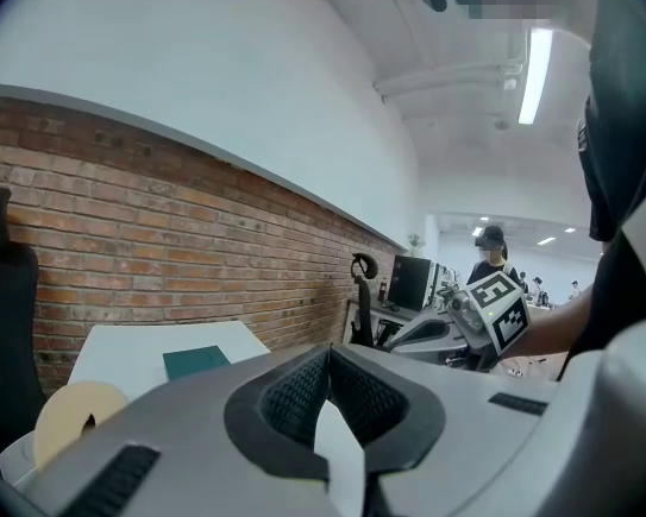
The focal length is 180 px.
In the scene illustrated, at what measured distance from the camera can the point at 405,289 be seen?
1.589m

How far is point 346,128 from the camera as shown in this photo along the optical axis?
1.081m

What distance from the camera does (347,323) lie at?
1655mm

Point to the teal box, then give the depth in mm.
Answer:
(195, 361), 354 mm

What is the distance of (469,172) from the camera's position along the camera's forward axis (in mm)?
2246

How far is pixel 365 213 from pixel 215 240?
3.670 ft

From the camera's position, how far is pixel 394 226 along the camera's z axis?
198.7 cm

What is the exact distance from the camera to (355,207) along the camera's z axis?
4.195 ft

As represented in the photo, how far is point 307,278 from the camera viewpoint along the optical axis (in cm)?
119.7

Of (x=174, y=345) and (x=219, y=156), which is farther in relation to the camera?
(x=219, y=156)

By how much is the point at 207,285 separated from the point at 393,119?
2.432 m

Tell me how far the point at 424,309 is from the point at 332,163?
58.58 inches

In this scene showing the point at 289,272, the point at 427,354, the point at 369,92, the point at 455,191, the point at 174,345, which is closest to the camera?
the point at 427,354

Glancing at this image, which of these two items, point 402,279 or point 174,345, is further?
point 402,279

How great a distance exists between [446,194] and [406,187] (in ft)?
2.981

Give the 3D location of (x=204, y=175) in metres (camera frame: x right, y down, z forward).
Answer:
(-0.493, -0.342, 0.626)

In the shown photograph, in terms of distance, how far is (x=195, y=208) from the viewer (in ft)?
2.061

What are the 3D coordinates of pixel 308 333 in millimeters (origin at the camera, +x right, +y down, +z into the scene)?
(-106, 556, 1276)
